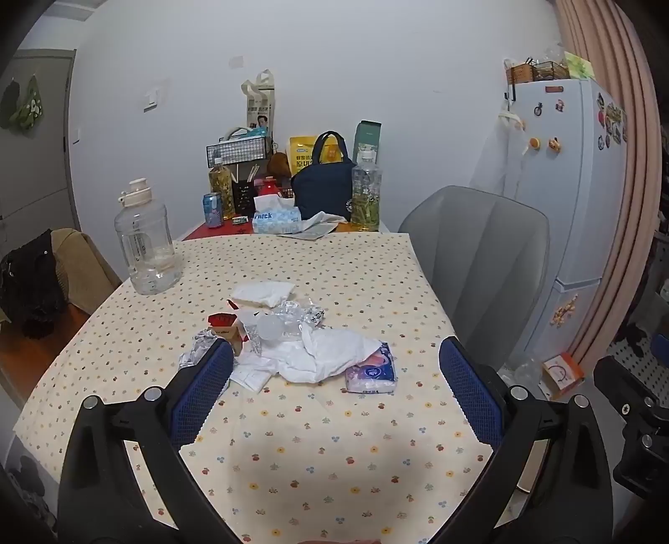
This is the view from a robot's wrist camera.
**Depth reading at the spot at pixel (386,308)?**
41.0 centimeters

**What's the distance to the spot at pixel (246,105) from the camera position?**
91.1 centimeters

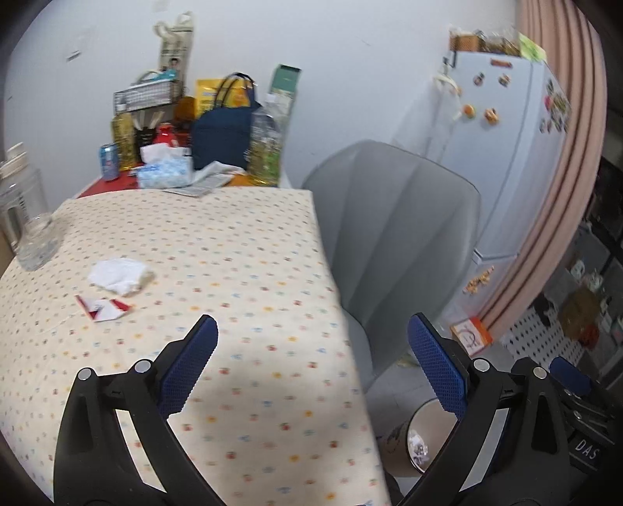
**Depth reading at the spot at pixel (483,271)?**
85.6 centimeters

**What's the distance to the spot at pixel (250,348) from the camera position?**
23.2 centimeters

